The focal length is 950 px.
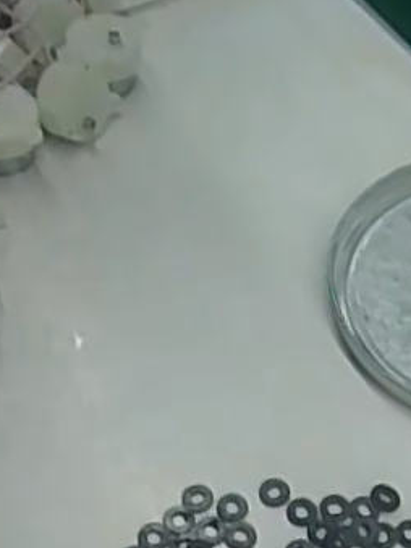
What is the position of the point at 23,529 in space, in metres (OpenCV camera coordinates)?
(-0.062, 0.086, 0.320)

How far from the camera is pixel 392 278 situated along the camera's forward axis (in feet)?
1.26

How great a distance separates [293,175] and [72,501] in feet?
0.56

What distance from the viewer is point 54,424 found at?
0.35 meters

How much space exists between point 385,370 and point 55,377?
0.409 ft

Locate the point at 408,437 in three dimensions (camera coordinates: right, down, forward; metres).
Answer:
(0.073, 0.058, 0.334)

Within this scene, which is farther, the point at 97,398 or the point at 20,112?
the point at 20,112

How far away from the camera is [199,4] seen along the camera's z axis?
19.84 inches

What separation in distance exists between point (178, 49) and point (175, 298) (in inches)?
5.89

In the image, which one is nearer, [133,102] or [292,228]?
[292,228]

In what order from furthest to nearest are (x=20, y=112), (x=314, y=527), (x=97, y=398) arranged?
(x=20, y=112), (x=97, y=398), (x=314, y=527)

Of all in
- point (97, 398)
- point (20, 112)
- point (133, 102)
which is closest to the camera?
point (97, 398)

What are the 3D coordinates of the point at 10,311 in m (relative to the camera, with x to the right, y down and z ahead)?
(-0.075, 0.015, 0.379)

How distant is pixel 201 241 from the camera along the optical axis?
1.312 feet

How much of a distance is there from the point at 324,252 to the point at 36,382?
0.12 meters

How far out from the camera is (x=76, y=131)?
16.75 inches

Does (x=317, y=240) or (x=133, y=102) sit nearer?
(x=317, y=240)

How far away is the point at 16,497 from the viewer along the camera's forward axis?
33.1 centimetres

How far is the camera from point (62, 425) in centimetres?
35.2

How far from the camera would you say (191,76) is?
462 mm

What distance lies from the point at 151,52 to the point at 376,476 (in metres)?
0.24

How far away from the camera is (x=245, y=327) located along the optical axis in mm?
377

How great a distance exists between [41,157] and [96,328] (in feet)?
0.29
